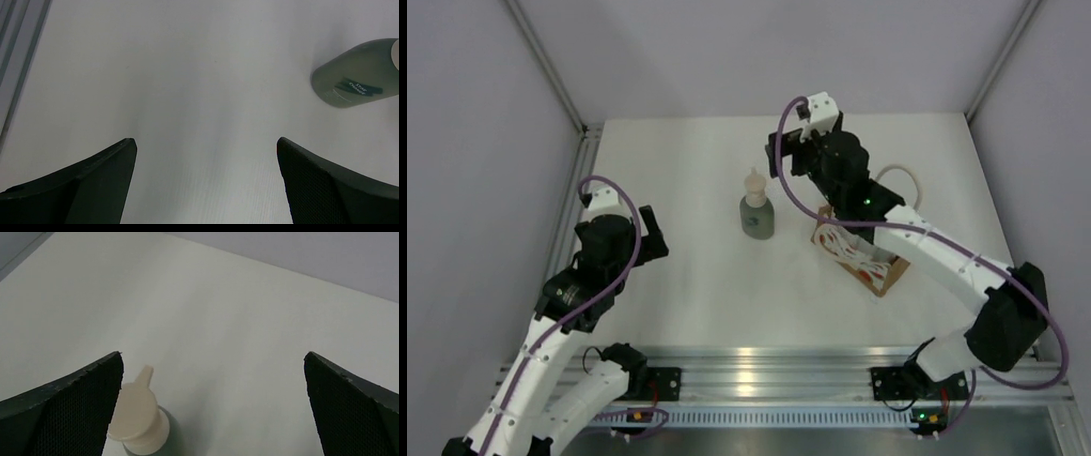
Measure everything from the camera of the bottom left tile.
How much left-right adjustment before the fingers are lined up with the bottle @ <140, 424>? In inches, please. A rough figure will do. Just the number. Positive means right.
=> -2
